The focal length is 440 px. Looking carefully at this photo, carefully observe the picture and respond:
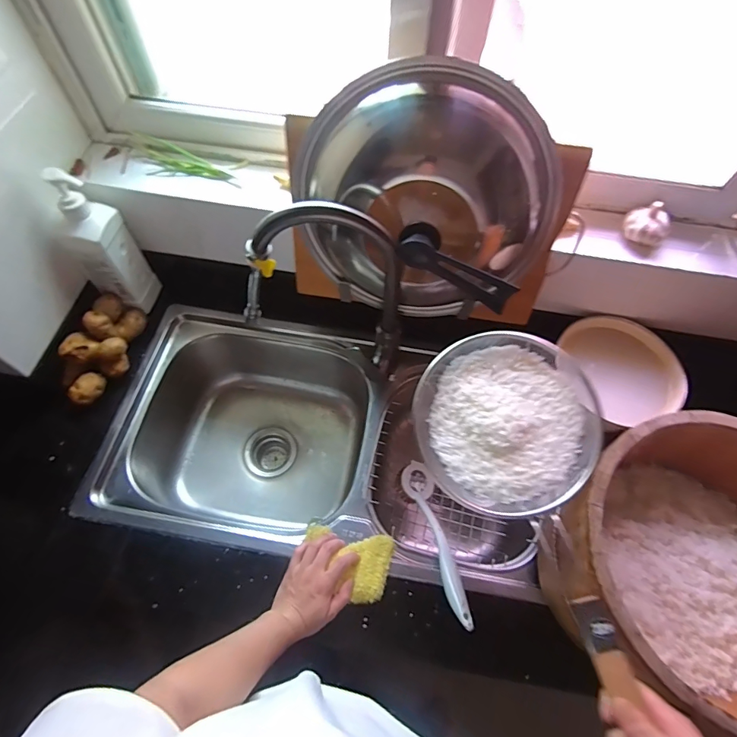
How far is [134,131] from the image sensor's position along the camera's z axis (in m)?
0.73

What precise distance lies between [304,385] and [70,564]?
0.52 metres

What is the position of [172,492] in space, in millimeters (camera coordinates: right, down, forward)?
(-388, 245, 863)

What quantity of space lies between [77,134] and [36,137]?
91 millimetres

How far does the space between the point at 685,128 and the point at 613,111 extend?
120mm

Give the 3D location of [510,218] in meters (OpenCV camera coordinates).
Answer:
(0.201, -0.213, 0.621)

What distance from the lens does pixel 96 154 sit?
73.8cm

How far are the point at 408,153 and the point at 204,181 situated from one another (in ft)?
1.13

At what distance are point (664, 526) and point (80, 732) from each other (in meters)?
0.66

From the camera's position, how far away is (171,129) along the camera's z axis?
0.77 metres

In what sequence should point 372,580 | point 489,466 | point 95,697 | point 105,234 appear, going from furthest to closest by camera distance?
point 105,234, point 372,580, point 489,466, point 95,697

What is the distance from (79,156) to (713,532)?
1.09 m

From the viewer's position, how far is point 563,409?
0.53m

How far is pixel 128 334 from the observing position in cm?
80.9

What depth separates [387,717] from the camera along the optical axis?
48.5 centimetres

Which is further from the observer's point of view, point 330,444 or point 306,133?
point 330,444

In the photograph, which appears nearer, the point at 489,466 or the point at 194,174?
the point at 489,466

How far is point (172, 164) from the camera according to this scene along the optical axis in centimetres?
71.1

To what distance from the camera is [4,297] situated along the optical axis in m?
0.64

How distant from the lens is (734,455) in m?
0.56

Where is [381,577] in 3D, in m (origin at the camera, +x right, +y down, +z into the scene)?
(0.018, 0.299, 0.627)

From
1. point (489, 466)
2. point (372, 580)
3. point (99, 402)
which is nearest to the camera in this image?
point (489, 466)

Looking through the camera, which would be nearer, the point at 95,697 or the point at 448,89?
the point at 95,697
